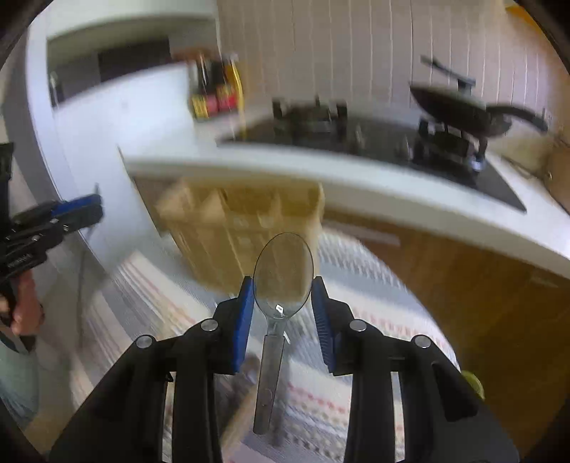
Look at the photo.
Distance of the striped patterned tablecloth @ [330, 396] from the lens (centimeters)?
19.1 cm or so.
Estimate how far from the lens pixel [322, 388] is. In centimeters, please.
20.1 cm or so.
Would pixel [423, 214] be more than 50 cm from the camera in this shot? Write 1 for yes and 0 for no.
0
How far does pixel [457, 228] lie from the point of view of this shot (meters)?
Depth: 0.265 m.
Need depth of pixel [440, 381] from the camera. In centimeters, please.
Depth: 4.4 cm.
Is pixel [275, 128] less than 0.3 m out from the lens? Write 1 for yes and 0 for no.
0
